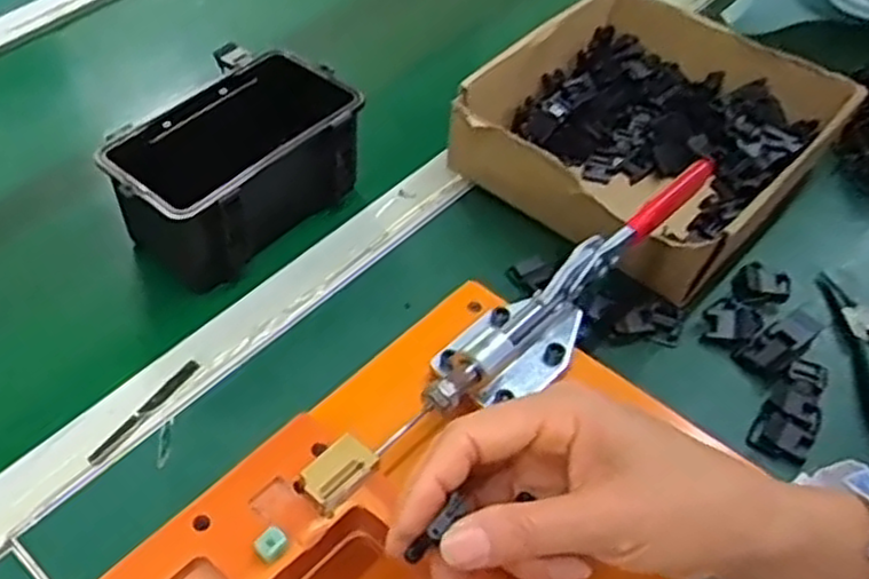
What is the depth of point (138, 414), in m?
0.50
